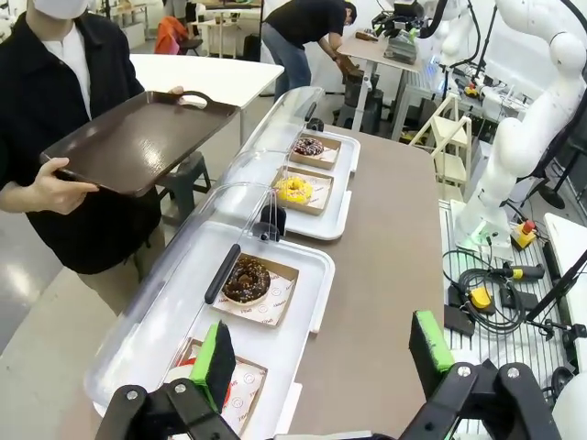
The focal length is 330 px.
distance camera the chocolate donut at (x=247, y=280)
approx. 59.6 cm
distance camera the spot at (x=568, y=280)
approx. 56.2 cm
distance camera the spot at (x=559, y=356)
approx. 67.1 cm
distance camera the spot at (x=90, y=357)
approx. 126.0 cm
